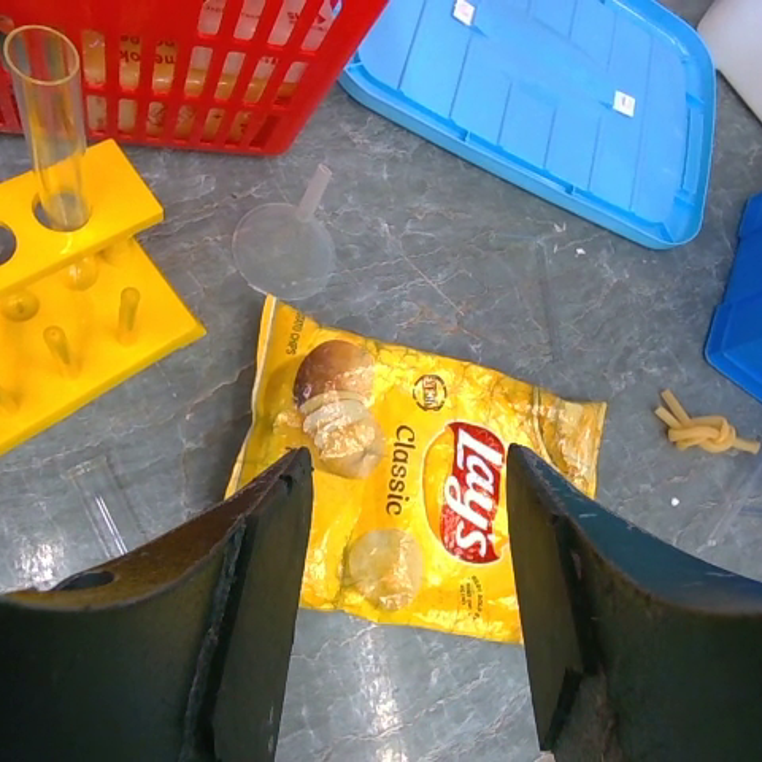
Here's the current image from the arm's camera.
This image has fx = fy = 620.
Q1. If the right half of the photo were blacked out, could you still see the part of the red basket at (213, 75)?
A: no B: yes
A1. B

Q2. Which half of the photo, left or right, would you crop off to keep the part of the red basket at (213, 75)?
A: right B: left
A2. A

